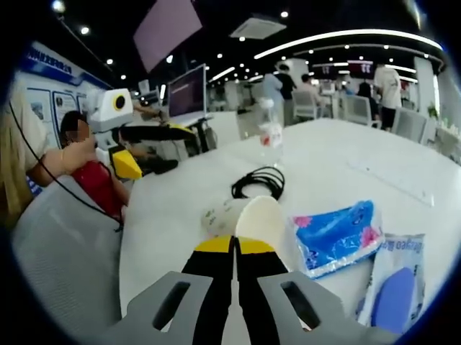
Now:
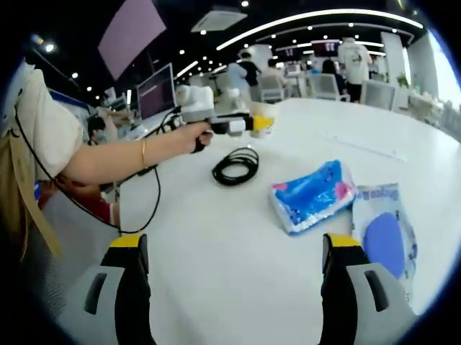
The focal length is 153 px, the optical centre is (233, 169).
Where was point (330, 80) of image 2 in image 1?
[364, 103]
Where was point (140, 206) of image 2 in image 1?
[149, 208]
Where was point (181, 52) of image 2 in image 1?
[219, 55]
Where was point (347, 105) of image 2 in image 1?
[379, 133]
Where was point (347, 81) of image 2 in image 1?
[382, 107]
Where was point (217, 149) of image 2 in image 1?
[242, 162]
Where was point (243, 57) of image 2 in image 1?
[281, 69]
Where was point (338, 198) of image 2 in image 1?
[363, 246]
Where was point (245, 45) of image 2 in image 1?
[283, 58]
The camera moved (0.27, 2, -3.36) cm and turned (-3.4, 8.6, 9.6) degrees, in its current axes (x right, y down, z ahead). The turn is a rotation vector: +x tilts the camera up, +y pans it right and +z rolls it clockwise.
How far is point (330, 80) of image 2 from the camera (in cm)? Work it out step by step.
Match in image 1: (364, 103)
Lens distortion: too large to triangulate
Estimated depth ≈ 154.4 cm
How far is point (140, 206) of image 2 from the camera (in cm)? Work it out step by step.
Match in image 1: (149, 208)
Lens distortion: too large to triangulate
Estimated depth ≈ 33.4 cm
